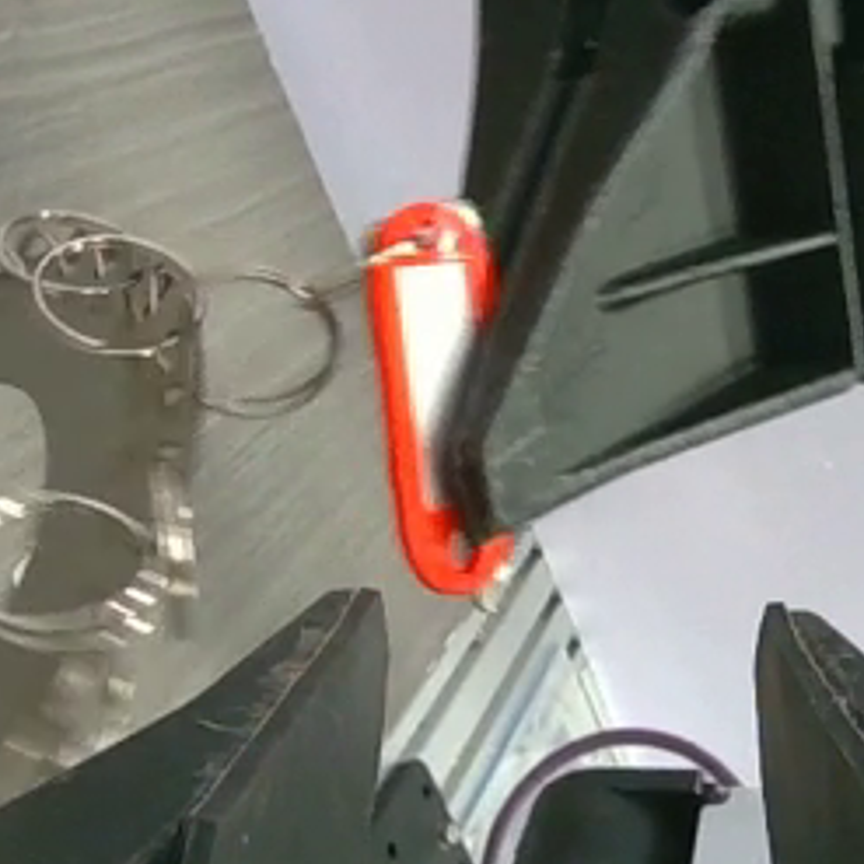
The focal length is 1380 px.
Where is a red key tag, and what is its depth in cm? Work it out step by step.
Location: (432, 285)
Endpoints: (425, 204), (452, 591)
Apparent span = √((452 - 425)² + (591 - 204)²) = 388 px
Actual span ≈ 4.7 cm
Distance = focal length × actual span / apparent span = 1380 × 4.7 / 388 = 16.7 cm
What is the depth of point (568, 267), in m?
0.176
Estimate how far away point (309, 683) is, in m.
0.112
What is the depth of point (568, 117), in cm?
19.0
